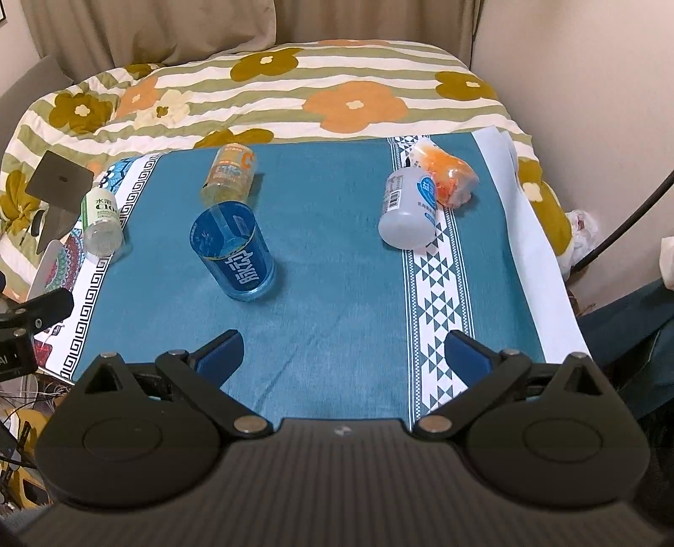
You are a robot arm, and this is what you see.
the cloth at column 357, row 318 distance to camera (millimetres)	306
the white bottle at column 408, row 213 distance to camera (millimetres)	301
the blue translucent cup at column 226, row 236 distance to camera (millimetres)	309
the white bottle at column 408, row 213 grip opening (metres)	0.055
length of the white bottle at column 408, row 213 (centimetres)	9.0
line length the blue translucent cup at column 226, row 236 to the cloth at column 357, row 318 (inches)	6.2
